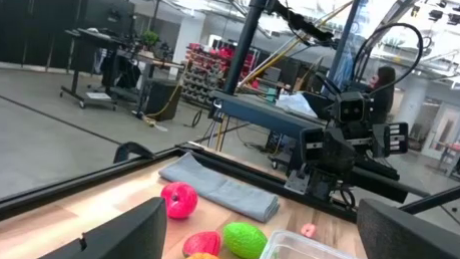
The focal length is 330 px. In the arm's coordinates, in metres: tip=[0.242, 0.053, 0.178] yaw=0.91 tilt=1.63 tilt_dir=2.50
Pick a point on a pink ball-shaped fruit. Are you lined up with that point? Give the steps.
Pink ball-shaped fruit: pixel (178, 193)
Where the gripper would land, going straight down: below the image
Gap right in the image ≈ -0.051 m
Gap up in the image ≈ 0.301 m
Image right, in the arm's axes = (cos(yaw), sin(yaw)) = (cos(0.91), sin(0.91)) = (0.614, 0.790)
Image up, in the arm's axes = (-sin(yaw), cos(yaw)) = (-0.790, 0.614)
Move = gap right × image right + gap up × image up = -0.051 × (0.614, 0.790) + 0.301 × (-0.790, 0.614) = (-0.269, 0.145) m
Target = tip + move = (0.242, 0.053) + (-0.269, 0.145) = (-0.027, 0.198) m
Length of the move = √((-0.269)² + 0.145²) = 0.306 m
Lined up (within 0.02 m)? 0.306 ≥ 0.02, so no
